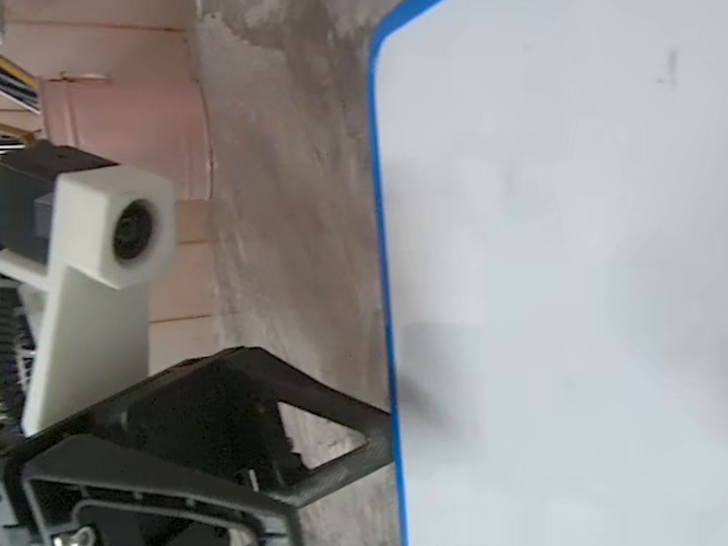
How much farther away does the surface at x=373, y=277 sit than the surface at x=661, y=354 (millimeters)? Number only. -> 152
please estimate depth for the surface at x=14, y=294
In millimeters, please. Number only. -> 256
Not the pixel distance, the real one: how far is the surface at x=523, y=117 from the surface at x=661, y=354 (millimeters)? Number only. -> 65
